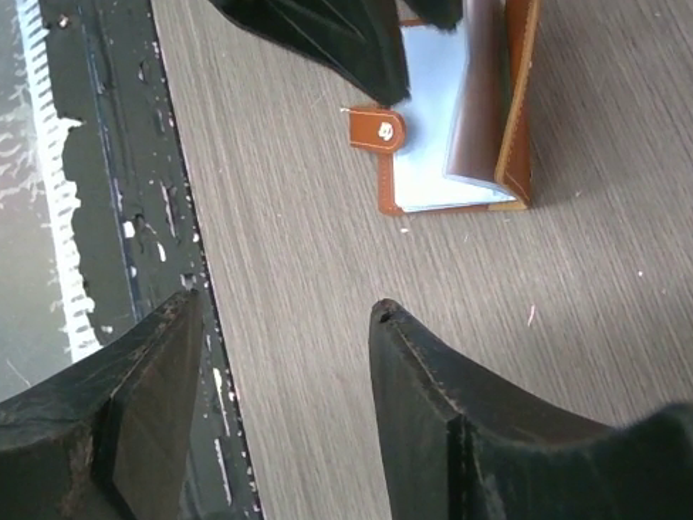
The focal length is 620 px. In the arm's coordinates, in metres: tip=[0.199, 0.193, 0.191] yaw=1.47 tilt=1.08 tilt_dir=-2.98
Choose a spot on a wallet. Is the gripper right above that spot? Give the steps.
Wallet: pixel (446, 138)
Spot straight below the gripper: (450, 320)
Offset right in the image: about 0.010 m
Offset up in the image: about 0.083 m
Image right, in the arm's axes = (cos(yaw), sin(yaw)) = (cos(1.47), sin(1.47)) = (0.101, 0.995)
Image up, in the arm's axes = (-sin(yaw), cos(yaw)) = (-0.995, 0.101)
Move = offset right * image right + offset up * image up = 0.010 * (0.101, 0.995) + 0.083 * (-0.995, 0.101) = (-0.082, 0.018) m
Goal = tip + move = (0.199, 0.193) + (-0.082, 0.018) = (0.117, 0.211) m
Length of the move = sqrt((-0.082)^2 + 0.018^2) = 0.084 m
Lined up (within 0.02 m)? 0.084 >= 0.02, so no
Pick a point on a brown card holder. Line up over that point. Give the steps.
Brown card holder: pixel (375, 122)
Spot straight below the gripper: (450, 320)
Offset right in the image: about -0.024 m
Offset up in the image: about 0.095 m
Image right, in the arm's axes = (cos(yaw), sin(yaw)) = (cos(1.47), sin(1.47)) = (0.101, 0.995)
Image up, in the arm's axes = (-sin(yaw), cos(yaw)) = (-0.995, 0.101)
Move = offset right * image right + offset up * image up = -0.024 * (0.101, 0.995) + 0.095 * (-0.995, 0.101) = (-0.097, -0.014) m
Goal = tip + move = (0.199, 0.193) + (-0.097, -0.014) = (0.102, 0.179) m
Length of the move = sqrt((-0.097)^2 + (-0.014)^2) = 0.098 m
Lined up to begin with (within 0.02 m)? 0.098 >= 0.02, so no
